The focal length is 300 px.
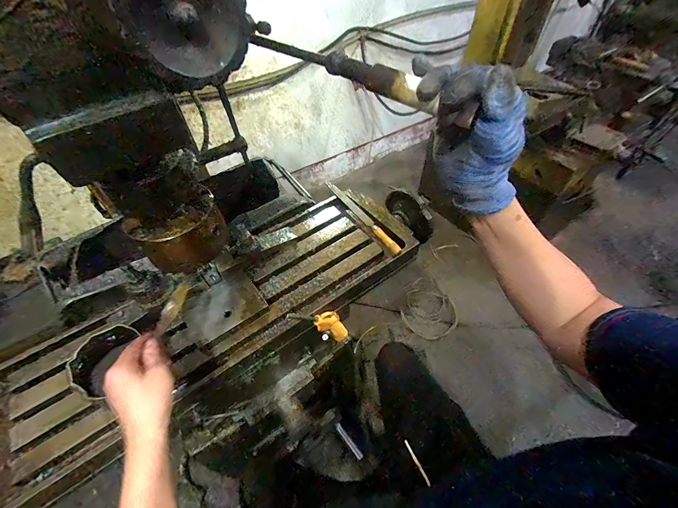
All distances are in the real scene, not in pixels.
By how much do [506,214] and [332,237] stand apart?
1.331ft

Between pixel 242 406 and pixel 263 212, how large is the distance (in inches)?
16.00

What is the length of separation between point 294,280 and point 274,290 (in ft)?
0.139

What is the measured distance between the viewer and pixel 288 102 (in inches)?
64.59

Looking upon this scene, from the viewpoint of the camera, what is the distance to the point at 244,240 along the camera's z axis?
569 mm

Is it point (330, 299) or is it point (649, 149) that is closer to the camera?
point (649, 149)

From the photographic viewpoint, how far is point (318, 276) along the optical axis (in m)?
0.587

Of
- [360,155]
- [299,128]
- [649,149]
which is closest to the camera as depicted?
[649,149]

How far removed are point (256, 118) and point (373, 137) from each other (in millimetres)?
863

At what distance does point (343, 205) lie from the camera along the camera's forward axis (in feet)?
2.424

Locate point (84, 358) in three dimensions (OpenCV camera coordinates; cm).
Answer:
(-38.2, 15.7, 45.3)

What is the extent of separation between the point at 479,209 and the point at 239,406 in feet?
1.897

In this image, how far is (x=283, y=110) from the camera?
1.656 metres

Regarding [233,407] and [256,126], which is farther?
[256,126]

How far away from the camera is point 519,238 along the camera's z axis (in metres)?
0.308

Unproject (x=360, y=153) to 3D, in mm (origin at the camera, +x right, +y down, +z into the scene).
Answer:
(157, -731, 2200)

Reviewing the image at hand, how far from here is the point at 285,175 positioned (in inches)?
31.09

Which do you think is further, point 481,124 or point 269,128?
point 269,128

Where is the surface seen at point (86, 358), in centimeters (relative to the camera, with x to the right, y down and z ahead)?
(-38.1, 15.8, 45.6)

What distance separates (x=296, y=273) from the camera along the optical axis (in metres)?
0.595

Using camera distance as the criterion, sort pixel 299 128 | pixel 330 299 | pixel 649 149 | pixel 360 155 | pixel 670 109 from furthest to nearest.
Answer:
pixel 360 155 > pixel 299 128 > pixel 330 299 > pixel 649 149 > pixel 670 109

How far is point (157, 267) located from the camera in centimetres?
49.7

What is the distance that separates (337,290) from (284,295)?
0.101 metres
